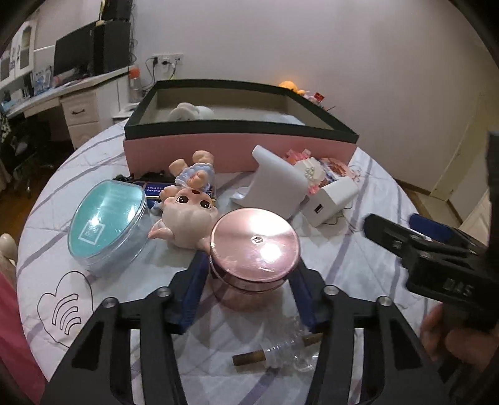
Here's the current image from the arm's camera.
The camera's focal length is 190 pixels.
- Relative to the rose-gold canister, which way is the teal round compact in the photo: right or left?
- left
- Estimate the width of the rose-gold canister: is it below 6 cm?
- yes
